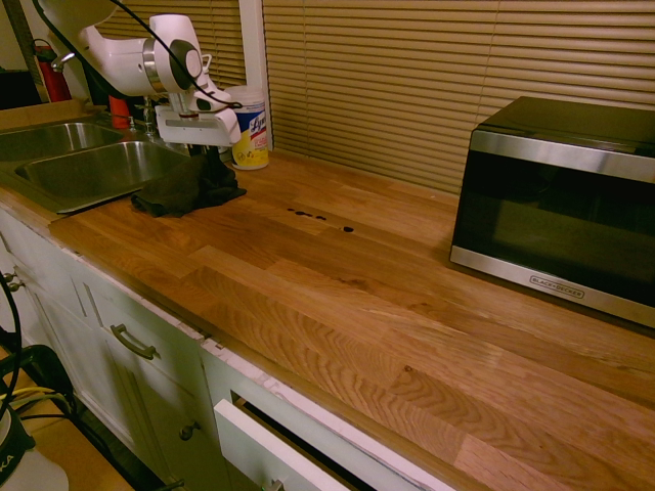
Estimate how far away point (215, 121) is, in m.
0.846
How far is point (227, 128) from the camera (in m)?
0.838
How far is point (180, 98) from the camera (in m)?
0.817
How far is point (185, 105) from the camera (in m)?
0.824
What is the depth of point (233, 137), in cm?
85.6
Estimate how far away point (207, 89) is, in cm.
84.0
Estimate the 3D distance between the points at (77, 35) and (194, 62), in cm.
20.2
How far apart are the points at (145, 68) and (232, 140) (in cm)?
21.0
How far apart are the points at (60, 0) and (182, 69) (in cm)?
23.2
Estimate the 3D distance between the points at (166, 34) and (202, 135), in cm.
21.1
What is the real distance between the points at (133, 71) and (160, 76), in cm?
4.5
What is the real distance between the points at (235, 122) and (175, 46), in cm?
19.1
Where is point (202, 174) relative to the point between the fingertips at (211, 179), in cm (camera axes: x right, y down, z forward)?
-1.8, -1.0, -1.3
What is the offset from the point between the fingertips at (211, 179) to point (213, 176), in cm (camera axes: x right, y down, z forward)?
1.2, -0.3, -2.4
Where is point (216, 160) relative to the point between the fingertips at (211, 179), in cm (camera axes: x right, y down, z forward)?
2.1, -3.9, -3.4
